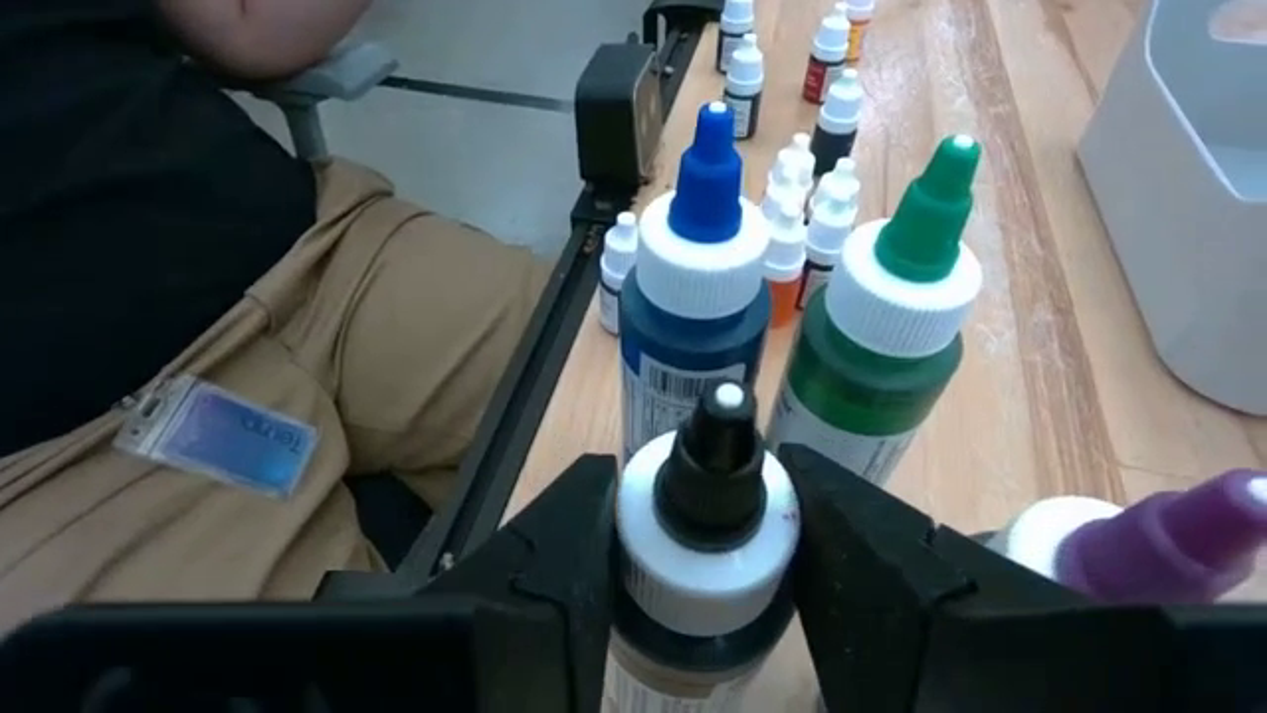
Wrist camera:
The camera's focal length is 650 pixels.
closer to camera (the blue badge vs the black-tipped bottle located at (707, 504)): The black-tipped bottle.
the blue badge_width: 0.059 m.
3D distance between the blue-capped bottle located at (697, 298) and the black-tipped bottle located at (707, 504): 0.055 m.
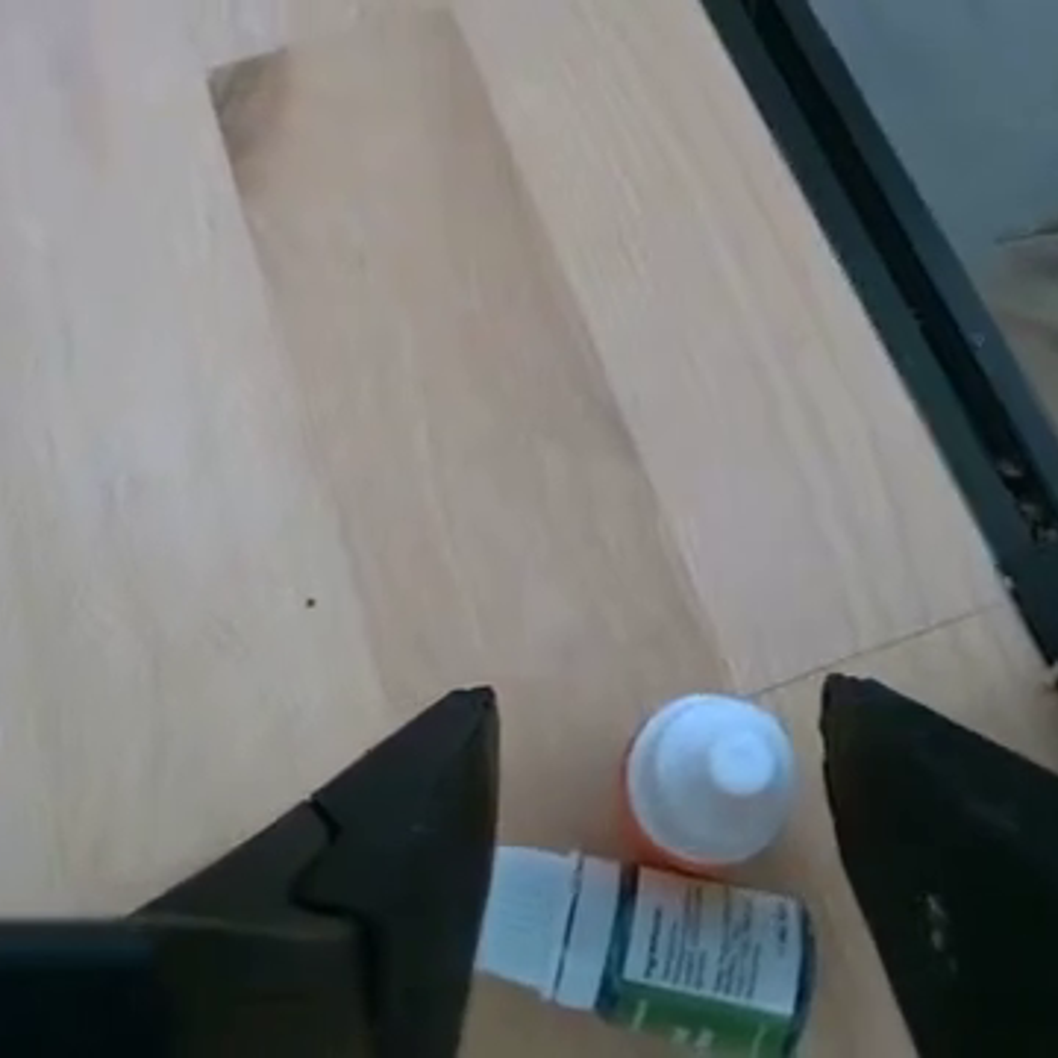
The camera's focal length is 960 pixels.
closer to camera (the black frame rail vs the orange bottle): The orange bottle.
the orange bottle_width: 0.017 m.
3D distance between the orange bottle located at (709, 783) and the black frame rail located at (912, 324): 0.095 m.
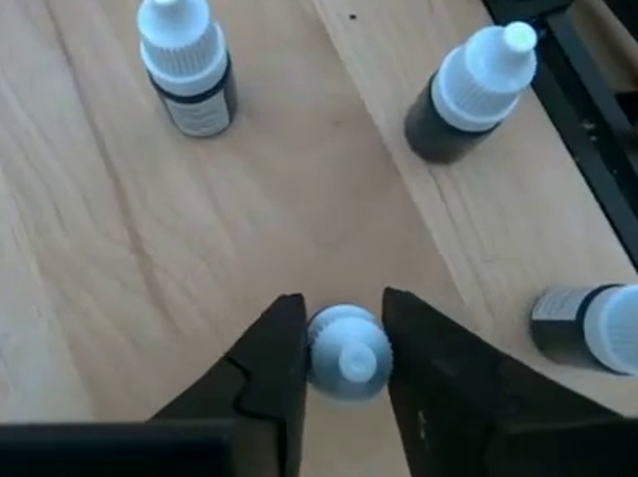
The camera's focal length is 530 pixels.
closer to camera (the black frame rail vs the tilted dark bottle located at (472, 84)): The tilted dark bottle.
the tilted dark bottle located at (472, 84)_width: 0.016 m.
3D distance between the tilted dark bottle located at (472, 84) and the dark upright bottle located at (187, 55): 0.054 m.
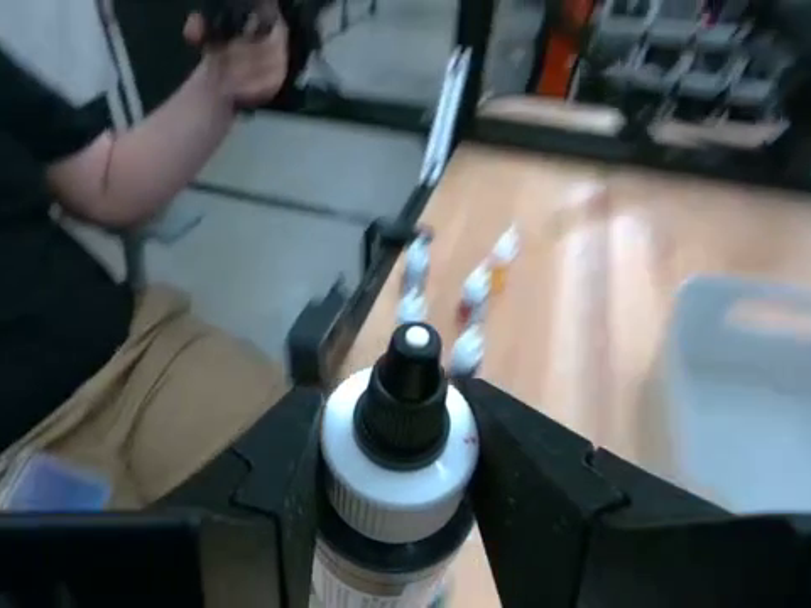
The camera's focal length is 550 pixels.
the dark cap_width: 0.013 m.
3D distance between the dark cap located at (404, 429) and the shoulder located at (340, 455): 0.012 m.
